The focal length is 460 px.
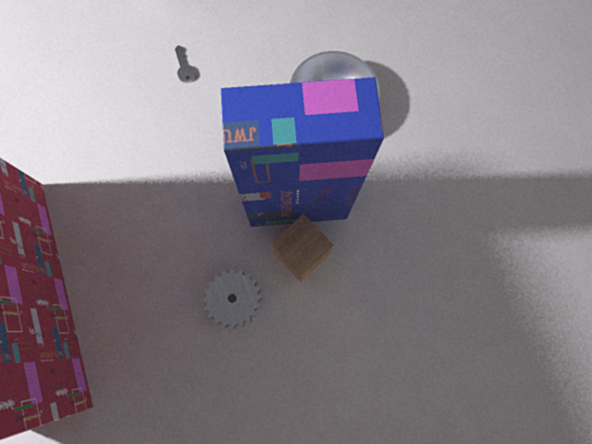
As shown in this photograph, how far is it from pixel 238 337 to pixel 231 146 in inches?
8.05

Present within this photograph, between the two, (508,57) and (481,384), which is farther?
(508,57)

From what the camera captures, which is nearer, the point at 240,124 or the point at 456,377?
the point at 240,124

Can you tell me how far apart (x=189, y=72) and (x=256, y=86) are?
226 mm

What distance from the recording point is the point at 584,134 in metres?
0.45

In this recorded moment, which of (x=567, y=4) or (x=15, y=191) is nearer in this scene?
(x=15, y=191)

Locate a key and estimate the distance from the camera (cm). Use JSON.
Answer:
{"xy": [184, 67], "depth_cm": 45.9}

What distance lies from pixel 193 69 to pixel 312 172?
0.23m

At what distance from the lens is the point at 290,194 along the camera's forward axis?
33.8 centimetres

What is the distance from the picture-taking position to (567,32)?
47.8cm

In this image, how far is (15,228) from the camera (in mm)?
354

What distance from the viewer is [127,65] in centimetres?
46.3

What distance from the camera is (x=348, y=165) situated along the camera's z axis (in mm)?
289

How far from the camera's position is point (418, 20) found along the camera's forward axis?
1.573ft

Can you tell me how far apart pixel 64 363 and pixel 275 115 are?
261mm

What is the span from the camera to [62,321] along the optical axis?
37.9 cm

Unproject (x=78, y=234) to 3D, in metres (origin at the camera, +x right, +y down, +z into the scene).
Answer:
(-0.198, 0.011, 0.419)

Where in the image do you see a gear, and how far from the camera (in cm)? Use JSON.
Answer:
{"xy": [223, 296], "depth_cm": 39.4}

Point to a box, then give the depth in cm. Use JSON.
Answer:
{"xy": [301, 146], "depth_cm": 25.5}

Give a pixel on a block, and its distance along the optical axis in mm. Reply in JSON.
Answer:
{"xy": [302, 247], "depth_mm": 377}

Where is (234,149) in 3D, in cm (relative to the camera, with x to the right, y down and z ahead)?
(-3.4, -4.0, 25.1)
